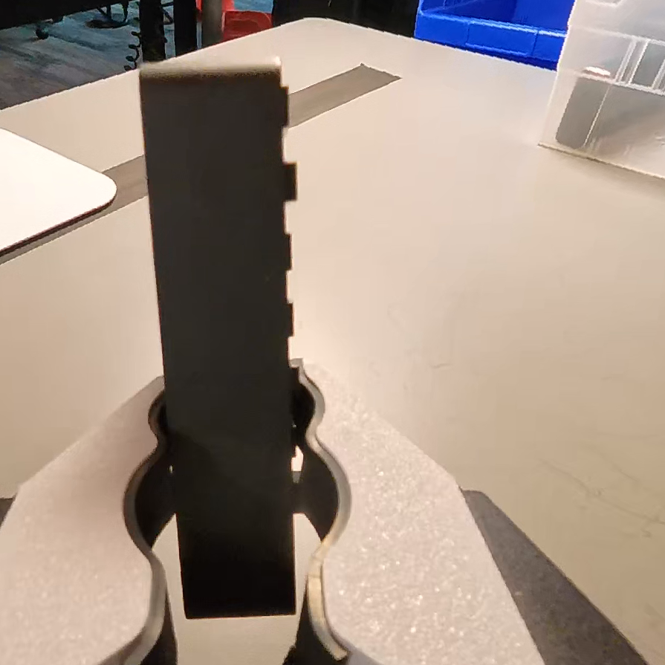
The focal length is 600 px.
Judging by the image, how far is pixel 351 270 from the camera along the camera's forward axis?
34.9 centimetres

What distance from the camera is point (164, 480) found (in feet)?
0.335

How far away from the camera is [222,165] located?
0.103m

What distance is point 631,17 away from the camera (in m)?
0.454

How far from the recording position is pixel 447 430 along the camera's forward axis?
259 millimetres
